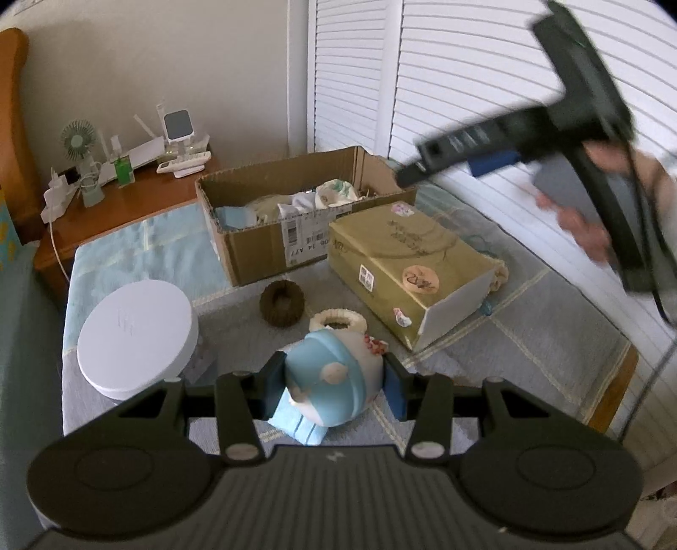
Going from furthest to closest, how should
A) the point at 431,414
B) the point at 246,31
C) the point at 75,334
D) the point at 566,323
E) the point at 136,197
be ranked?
the point at 246,31 → the point at 136,197 → the point at 566,323 → the point at 75,334 → the point at 431,414

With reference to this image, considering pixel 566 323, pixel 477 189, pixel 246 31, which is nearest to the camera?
pixel 566 323

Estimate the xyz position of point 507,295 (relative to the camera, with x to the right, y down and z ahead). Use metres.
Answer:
(0.189, 0.011, 0.309)

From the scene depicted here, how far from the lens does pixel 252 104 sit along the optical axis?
84.5cm

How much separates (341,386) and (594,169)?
7.01 inches

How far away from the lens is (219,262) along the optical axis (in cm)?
33.8

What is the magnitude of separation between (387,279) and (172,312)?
163 mm

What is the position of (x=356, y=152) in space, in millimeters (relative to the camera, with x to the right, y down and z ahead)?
(31, -187, 416)

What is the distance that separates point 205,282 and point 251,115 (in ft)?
2.550

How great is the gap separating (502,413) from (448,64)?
0.510 meters

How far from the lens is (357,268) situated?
0.281 m

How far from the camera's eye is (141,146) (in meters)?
0.695

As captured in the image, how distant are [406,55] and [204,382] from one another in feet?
1.913

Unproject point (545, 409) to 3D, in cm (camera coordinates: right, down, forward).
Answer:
(5.7, 3.4, 6.7)

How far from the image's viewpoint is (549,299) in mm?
304

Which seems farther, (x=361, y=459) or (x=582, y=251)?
(x=582, y=251)

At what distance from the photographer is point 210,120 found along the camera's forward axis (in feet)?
2.667

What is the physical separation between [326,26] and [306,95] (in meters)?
0.263

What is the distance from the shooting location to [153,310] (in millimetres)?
196

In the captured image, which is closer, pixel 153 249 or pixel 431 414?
pixel 431 414

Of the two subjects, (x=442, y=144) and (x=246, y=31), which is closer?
(x=442, y=144)

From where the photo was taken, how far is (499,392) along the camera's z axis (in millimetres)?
82

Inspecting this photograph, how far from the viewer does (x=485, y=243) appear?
1.192ft
